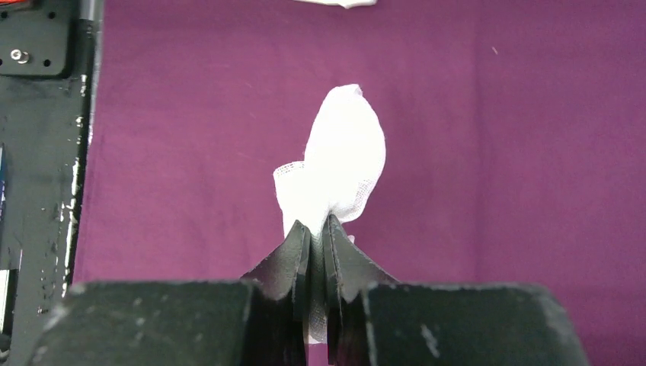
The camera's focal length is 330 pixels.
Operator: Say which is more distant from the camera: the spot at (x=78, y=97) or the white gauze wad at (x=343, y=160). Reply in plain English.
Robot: The more distant is the spot at (x=78, y=97).
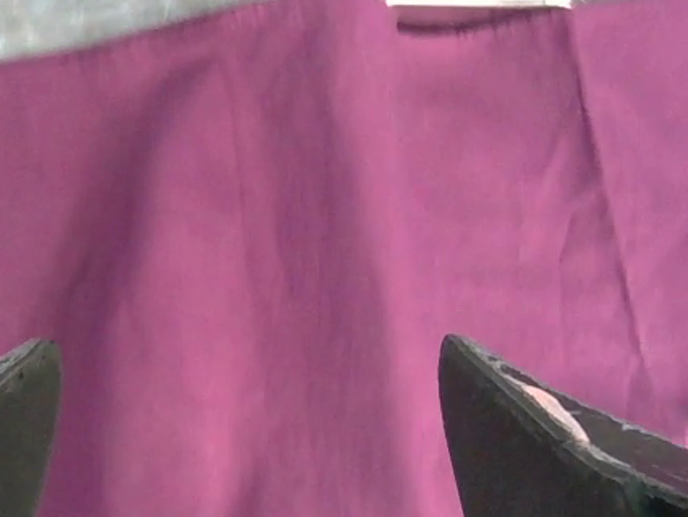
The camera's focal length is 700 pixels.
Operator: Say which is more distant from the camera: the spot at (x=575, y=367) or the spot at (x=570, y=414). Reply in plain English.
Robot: The more distant is the spot at (x=575, y=367).
